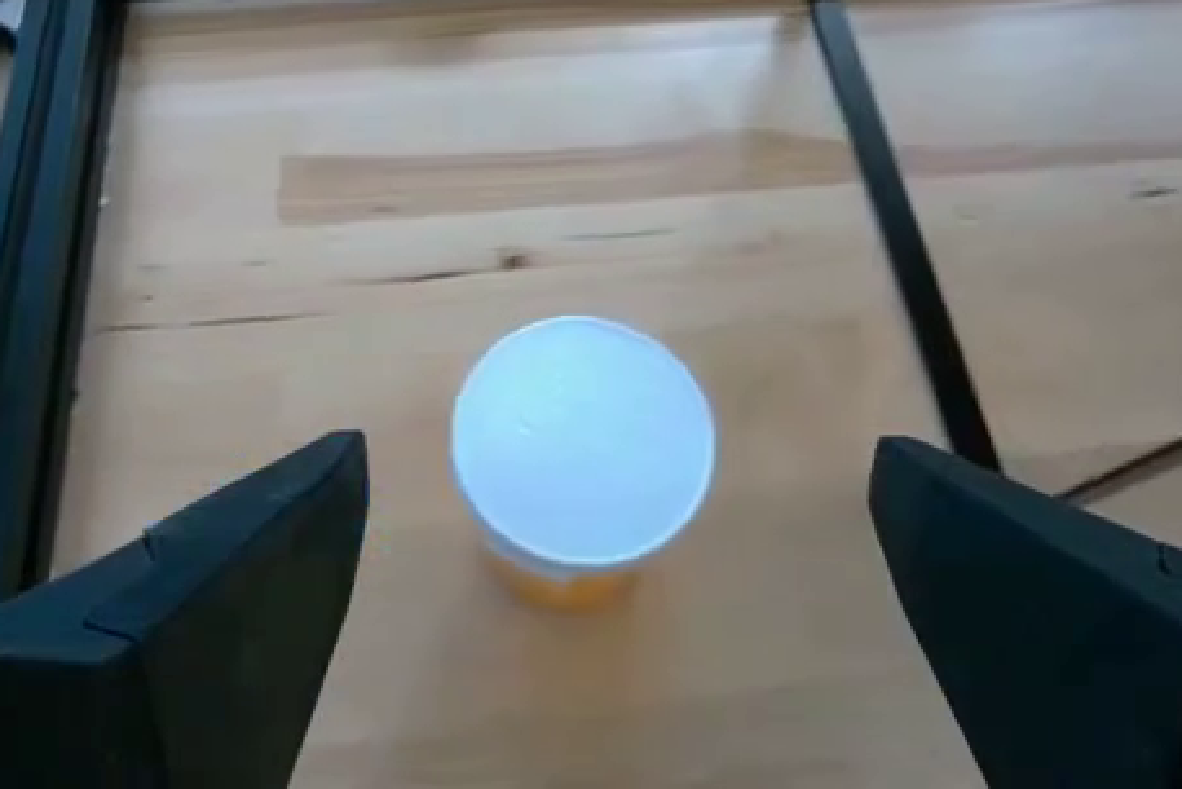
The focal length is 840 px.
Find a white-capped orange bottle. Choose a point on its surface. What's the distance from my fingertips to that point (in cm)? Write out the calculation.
Where the fingertips would meet: pixel (640, 478), depth ≈ 11.0 cm
White-capped orange bottle: pixel (580, 448), depth ≈ 14.9 cm
Forward = object depth - fingertip depth = 14.9 - 11.0 = 3.9 cm
Right of the fingertips ≈ -0.7 cm
Down from the fingertips ≈ 0.2 cm
Distance = √(forward² + right² + down²) = √(3.9² + (-0.7)² + 0.2²) = 4.0 cm
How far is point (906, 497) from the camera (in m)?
0.099
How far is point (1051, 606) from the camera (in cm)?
7.6
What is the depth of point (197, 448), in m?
0.209
